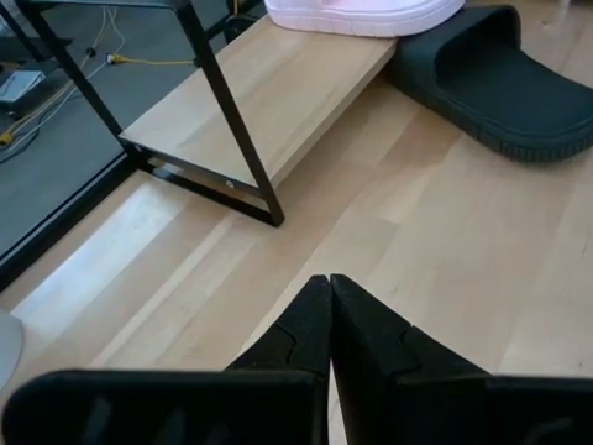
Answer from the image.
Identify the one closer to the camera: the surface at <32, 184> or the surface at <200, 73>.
the surface at <200, 73>

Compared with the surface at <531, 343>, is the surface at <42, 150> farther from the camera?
yes

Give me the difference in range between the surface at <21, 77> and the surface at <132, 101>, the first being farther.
By about 0.39 m.

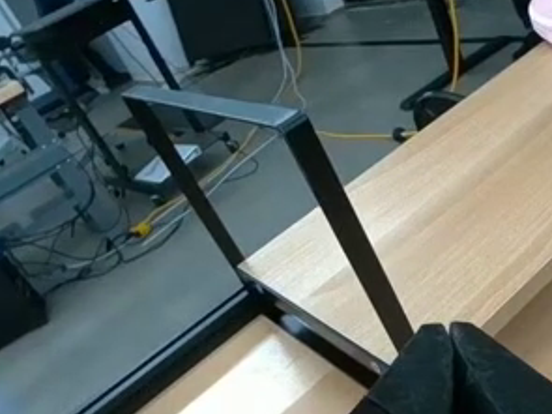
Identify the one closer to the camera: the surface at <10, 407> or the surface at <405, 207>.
the surface at <405, 207>

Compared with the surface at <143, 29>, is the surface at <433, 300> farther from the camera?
no

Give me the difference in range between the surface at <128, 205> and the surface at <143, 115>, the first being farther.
By about 3.11 m.

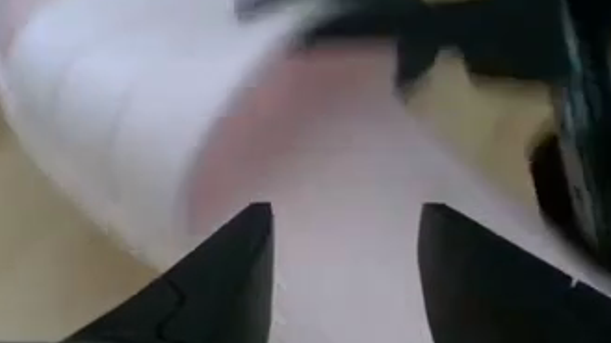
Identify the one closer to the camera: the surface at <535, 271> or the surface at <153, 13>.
the surface at <535, 271>

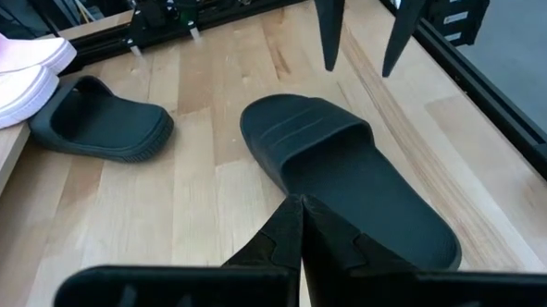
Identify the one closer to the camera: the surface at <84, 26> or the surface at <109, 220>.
the surface at <109, 220>

